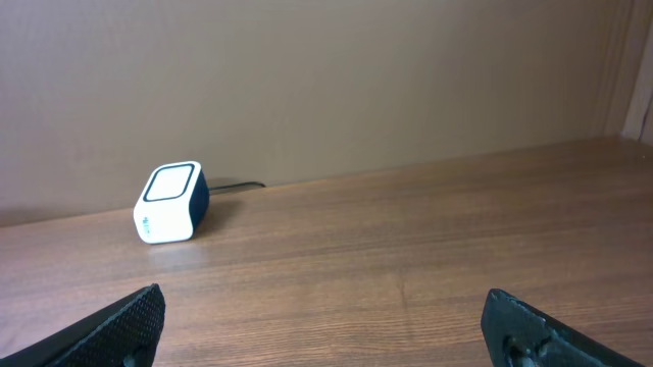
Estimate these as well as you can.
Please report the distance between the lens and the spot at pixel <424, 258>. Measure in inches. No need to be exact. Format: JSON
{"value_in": 15}

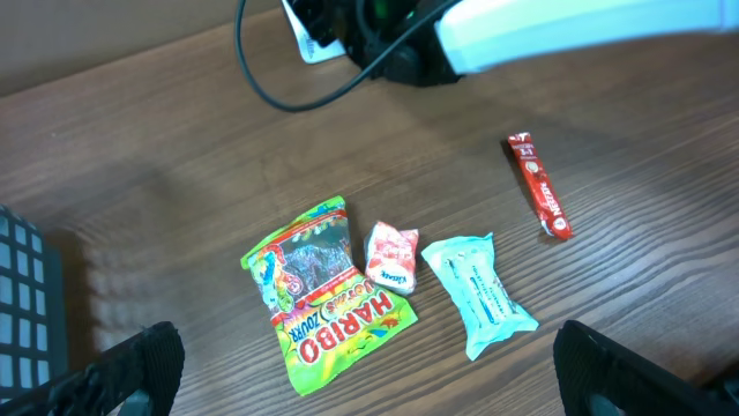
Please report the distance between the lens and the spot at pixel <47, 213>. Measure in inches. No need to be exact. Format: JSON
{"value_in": 19}

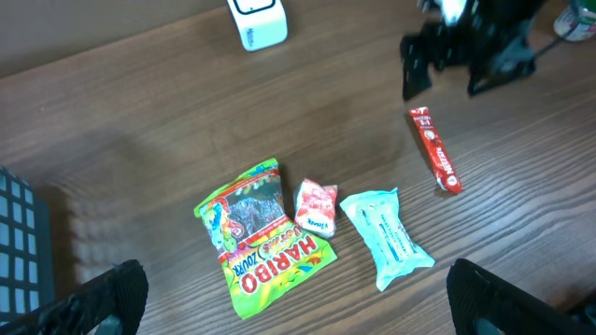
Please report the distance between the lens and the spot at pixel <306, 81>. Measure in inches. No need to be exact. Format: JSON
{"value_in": 21}

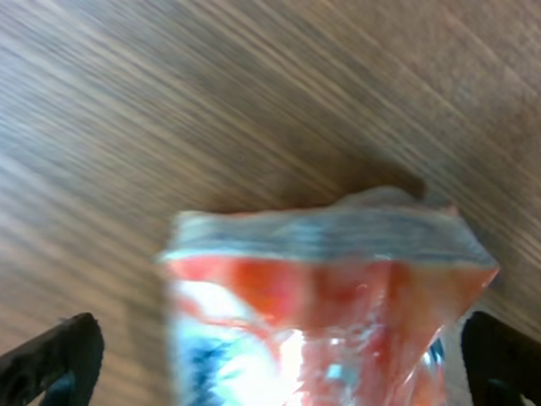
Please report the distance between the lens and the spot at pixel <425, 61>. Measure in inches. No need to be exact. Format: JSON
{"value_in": 4}

